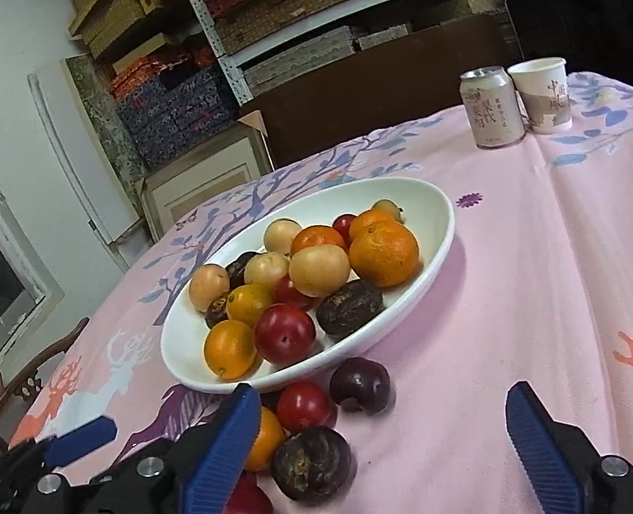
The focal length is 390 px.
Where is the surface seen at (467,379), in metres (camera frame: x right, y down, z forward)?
(0.076, 0.063, 0.182)

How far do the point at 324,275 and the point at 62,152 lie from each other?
1.521 metres

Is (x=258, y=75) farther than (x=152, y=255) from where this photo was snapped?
Yes

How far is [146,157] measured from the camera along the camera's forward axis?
1.605 metres

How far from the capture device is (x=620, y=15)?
0.678m

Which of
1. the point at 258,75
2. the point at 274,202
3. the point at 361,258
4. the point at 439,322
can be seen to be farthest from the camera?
the point at 258,75

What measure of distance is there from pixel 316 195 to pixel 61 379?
0.405 metres

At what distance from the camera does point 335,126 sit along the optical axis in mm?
1215

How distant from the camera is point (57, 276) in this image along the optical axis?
1215 mm

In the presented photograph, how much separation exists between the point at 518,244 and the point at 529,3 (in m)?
0.961

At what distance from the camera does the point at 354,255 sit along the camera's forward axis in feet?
0.849

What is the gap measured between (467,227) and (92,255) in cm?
147.5

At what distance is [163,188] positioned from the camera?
1483 millimetres

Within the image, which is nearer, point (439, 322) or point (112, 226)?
point (439, 322)

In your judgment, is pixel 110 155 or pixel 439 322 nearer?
pixel 439 322

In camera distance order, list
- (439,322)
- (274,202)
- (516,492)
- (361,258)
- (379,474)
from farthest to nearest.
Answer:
(274,202), (361,258), (439,322), (379,474), (516,492)

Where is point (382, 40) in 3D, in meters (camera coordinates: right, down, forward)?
(0.182, -0.696, 1.096)

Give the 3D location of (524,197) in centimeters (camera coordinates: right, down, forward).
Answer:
(17.5, -5.4, 29.6)

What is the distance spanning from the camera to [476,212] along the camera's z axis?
12.31 inches

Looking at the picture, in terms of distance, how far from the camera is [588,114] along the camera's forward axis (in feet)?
1.223

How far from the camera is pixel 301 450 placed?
6.72 inches

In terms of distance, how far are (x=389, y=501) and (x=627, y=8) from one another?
49.56 inches

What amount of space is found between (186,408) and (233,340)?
8.0 cm
